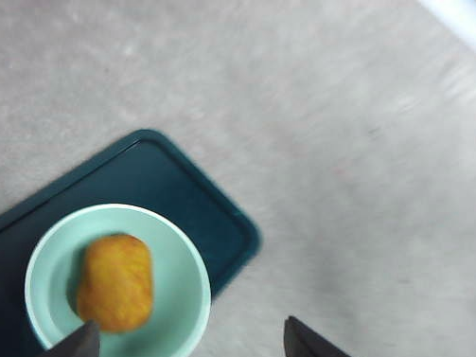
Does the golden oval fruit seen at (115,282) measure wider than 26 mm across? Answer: Yes.
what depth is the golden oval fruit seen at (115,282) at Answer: Roughly 11.8 in from the viewpoint.
